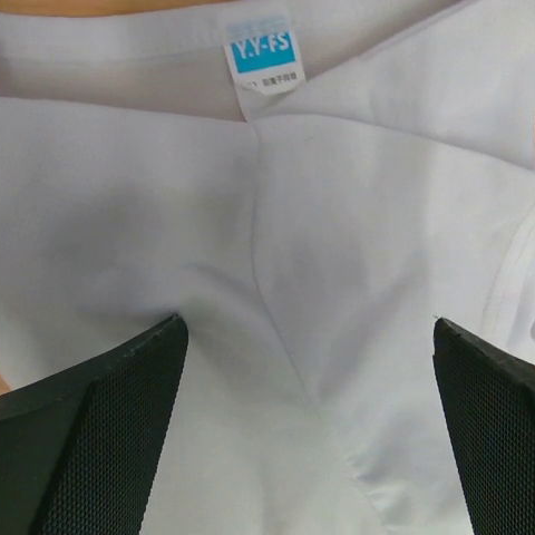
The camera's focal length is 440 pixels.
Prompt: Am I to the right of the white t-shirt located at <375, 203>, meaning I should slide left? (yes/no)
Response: No.

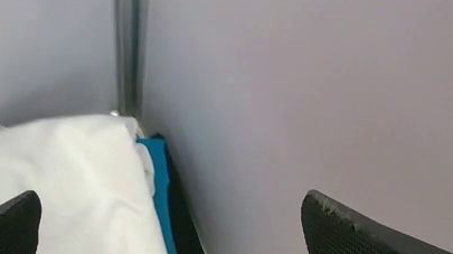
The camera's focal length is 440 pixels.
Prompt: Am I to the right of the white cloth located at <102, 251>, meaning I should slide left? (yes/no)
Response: Yes.

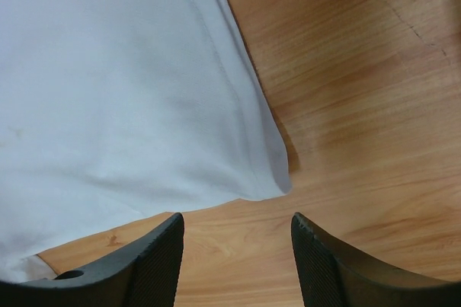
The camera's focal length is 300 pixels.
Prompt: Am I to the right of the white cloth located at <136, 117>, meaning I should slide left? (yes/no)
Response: Yes.

